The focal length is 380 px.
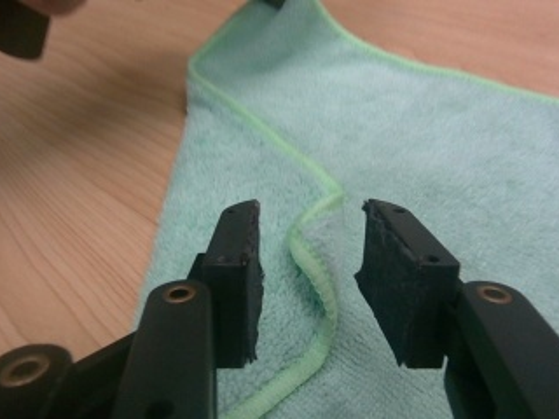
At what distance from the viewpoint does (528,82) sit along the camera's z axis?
199mm

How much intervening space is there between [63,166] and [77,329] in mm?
102

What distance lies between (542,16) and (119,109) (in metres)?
0.270

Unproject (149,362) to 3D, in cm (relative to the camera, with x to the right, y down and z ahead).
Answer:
(-1.8, 2.1, 5.2)

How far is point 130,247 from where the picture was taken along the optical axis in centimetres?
16.9

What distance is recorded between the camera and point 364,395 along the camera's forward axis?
121mm

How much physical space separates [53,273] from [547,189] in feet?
0.707

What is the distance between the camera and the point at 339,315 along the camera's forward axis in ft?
0.450

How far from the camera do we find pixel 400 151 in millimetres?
182

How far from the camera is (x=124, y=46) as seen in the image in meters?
0.286

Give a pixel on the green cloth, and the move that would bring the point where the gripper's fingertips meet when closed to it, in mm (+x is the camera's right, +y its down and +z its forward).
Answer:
[470,164], offset (78, -29, 59)

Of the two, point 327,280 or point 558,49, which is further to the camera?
point 558,49

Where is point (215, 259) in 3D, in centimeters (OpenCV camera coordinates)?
(-1.2, 1.0, 7.4)

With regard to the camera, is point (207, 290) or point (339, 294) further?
point (339, 294)

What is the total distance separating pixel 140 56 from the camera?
0.890 feet

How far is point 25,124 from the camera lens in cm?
24.0

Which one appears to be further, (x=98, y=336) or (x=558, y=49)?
(x=558, y=49)

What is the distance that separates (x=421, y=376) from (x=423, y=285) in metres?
0.066
